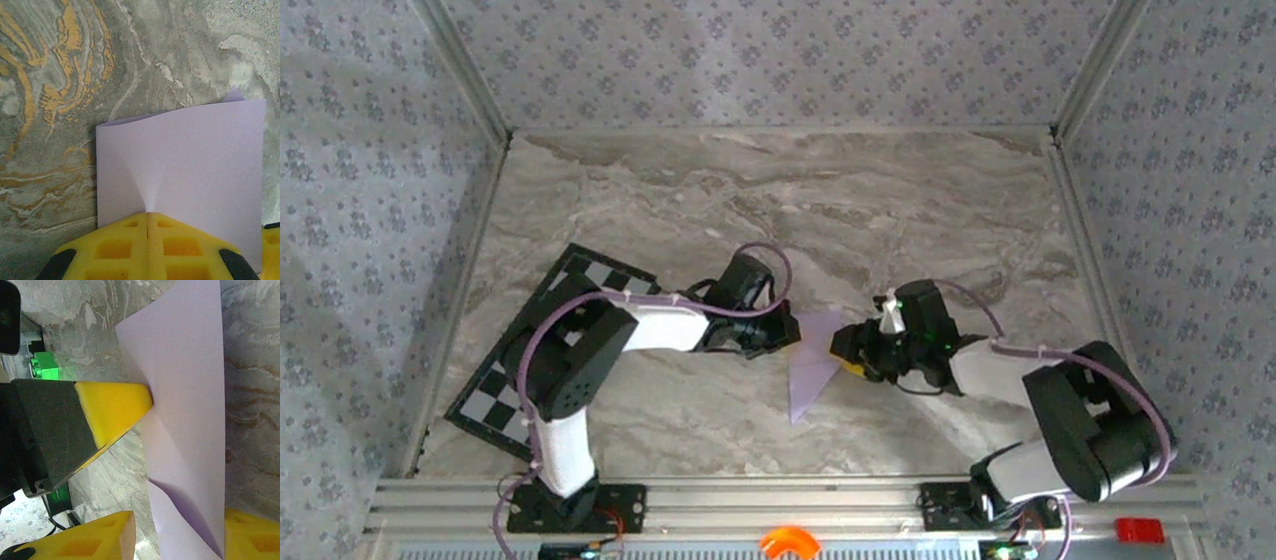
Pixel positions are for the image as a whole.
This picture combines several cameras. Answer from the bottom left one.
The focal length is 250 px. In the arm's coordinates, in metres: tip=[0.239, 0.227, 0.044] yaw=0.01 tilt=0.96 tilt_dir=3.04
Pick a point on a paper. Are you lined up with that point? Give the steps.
Paper: pixel (183, 395)
Spot straight below the gripper: (222, 496)
Offset right in the image: about -0.028 m
Offset up in the image: about 0.039 m
Image right, in the arm's axes = (cos(yaw), sin(yaw)) = (cos(0.01), sin(0.01)) = (1.000, 0.010)
Image up, in the arm's axes = (-sin(yaw), cos(yaw)) = (-0.010, 1.000)
Move = offset right * image right + offset up * image up = -0.028 * (1.000, 0.010) + 0.039 * (-0.010, 1.000) = (-0.028, 0.039) m
Goal = tip + move = (0.239, 0.227) + (-0.028, 0.039) = (0.211, 0.266) m
Distance to move = sqrt((-0.028)^2 + 0.039^2) = 0.048 m
Lined up (within 0.02 m)? 0.048 >= 0.02, so no
